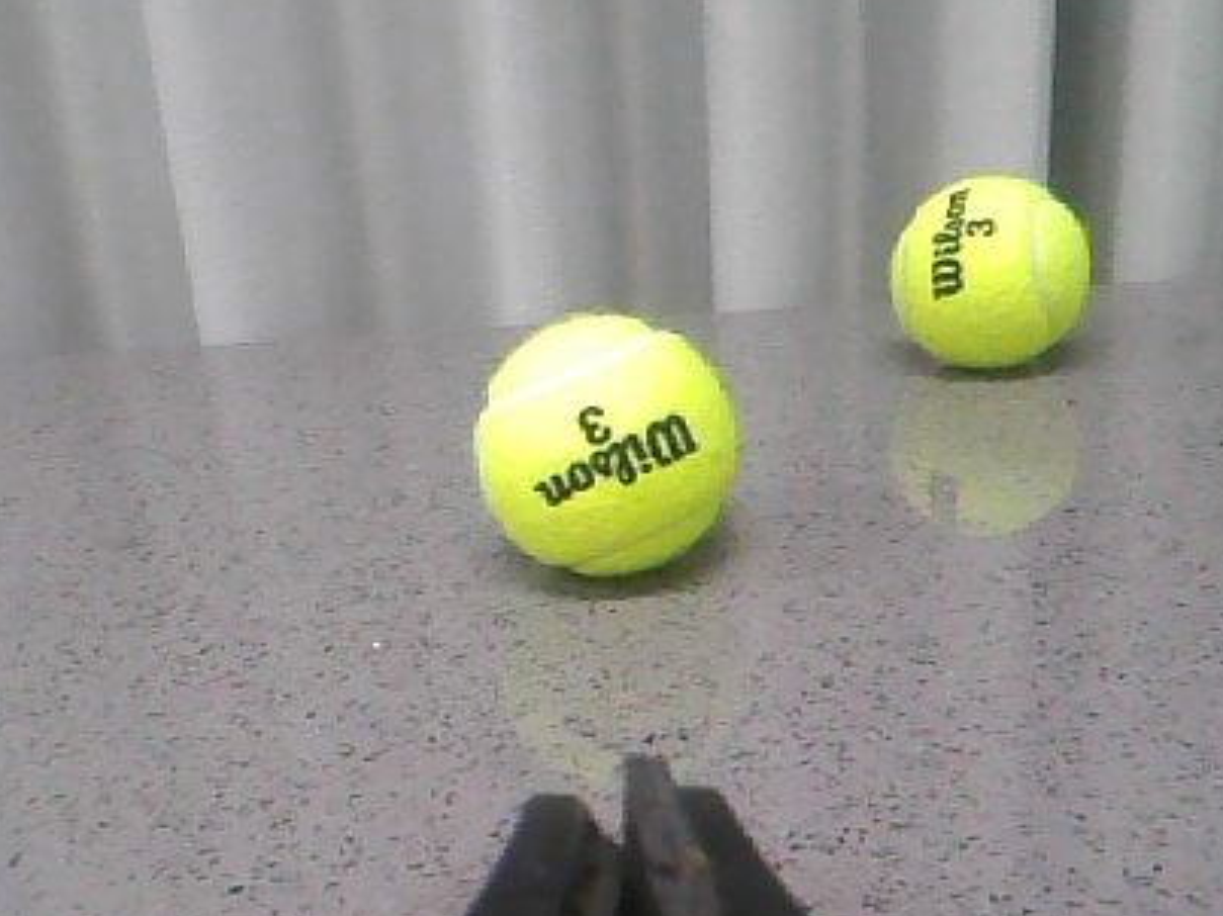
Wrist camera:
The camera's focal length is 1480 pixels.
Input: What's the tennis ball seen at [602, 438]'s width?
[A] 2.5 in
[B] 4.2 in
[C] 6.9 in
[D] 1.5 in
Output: A
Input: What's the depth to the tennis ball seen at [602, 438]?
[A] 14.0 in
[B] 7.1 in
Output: A
